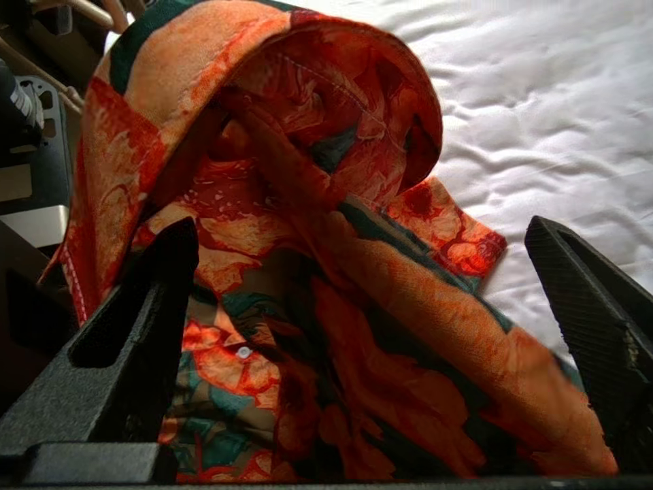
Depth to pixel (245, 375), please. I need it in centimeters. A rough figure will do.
46

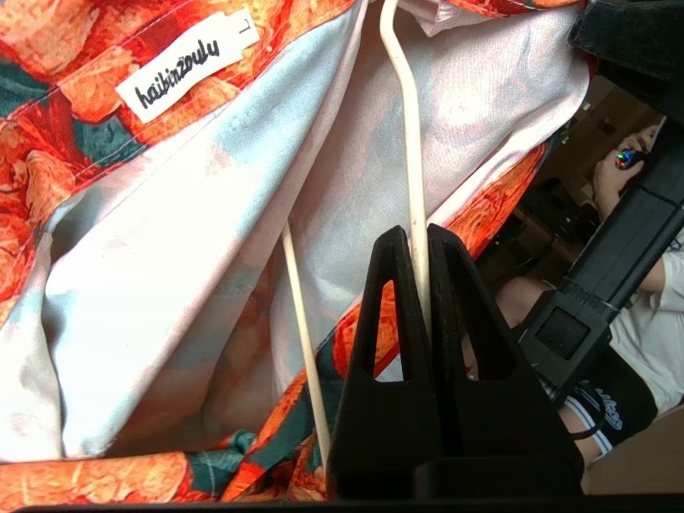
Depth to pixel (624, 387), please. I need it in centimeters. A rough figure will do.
121

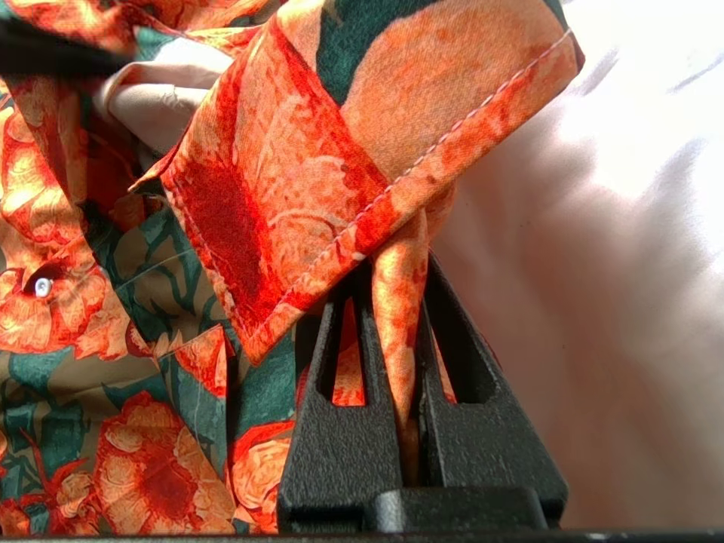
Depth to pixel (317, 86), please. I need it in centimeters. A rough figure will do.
9

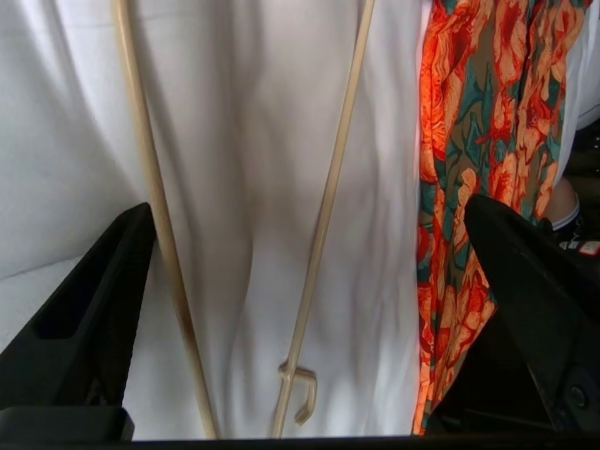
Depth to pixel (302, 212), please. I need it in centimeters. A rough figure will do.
16

